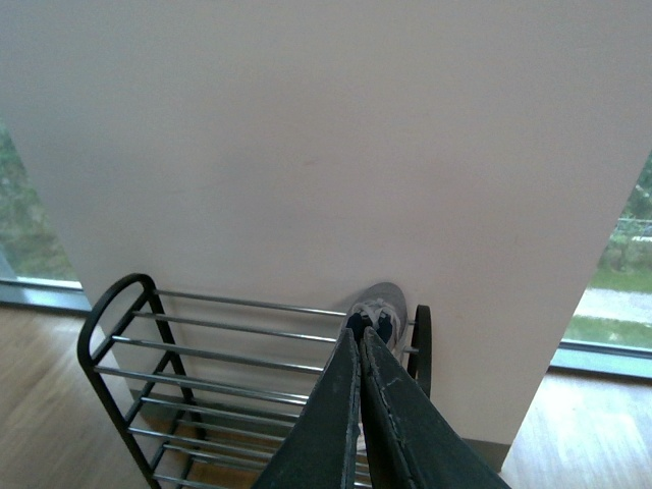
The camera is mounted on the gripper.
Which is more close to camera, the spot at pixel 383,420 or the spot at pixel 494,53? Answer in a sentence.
Of the spot at pixel 383,420 and the spot at pixel 494,53, the lower depth value goes to the spot at pixel 383,420.
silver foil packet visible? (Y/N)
N
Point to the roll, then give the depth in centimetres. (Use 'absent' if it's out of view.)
absent
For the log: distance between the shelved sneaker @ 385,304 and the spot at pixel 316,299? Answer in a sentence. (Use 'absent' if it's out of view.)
The distance separating the shelved sneaker @ 385,304 and the spot at pixel 316,299 is roughly 18.6 centimetres.
